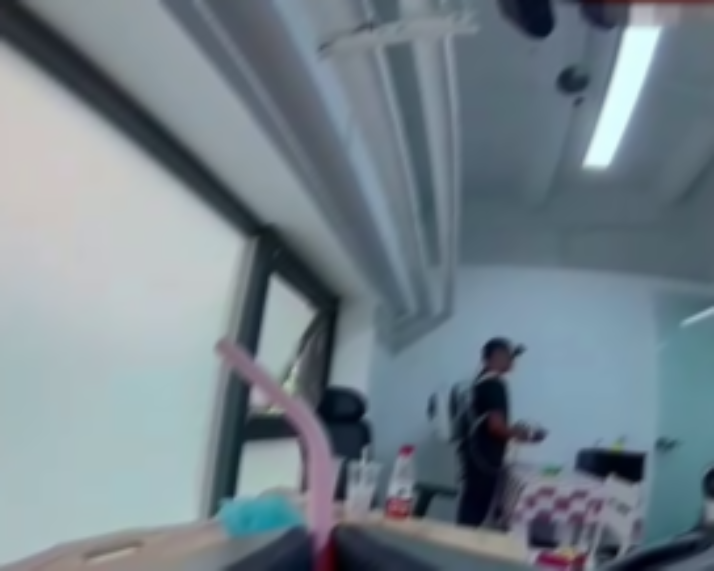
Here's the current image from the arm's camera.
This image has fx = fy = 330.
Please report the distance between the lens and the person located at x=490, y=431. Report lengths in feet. 6.6 ft from the camera.
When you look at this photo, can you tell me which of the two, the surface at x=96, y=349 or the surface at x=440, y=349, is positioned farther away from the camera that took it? The surface at x=440, y=349.
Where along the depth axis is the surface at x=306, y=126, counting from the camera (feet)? Looks like 3.8 ft.
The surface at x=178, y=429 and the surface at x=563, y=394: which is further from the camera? My answer is the surface at x=563, y=394.
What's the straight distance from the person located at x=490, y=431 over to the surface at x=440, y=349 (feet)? The distance is about 3.2 ft.
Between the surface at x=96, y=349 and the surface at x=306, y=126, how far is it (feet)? It's about 3.3 ft.
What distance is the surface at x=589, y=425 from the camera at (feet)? Maybe 7.5 ft.
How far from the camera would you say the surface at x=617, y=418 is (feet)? About 7.4 ft from the camera.
